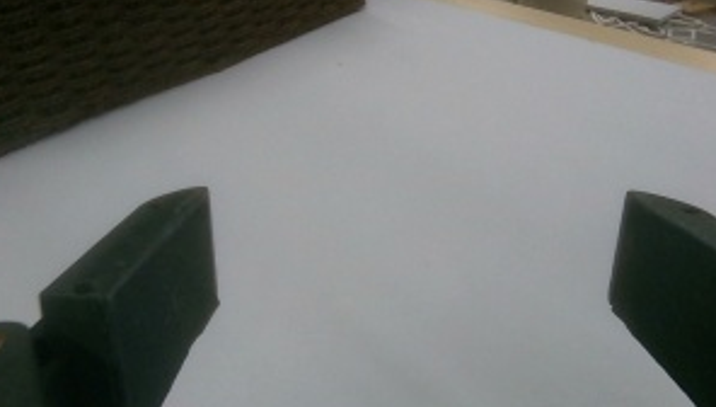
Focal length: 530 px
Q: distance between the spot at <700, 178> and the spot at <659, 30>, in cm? 206.8cm
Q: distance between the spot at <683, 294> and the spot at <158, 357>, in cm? 8.0cm
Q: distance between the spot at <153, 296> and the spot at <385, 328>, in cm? 17.0cm
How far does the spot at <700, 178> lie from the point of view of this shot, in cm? 30.2cm
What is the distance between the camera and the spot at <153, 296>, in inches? 3.0in
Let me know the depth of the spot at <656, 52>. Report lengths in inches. 18.6in
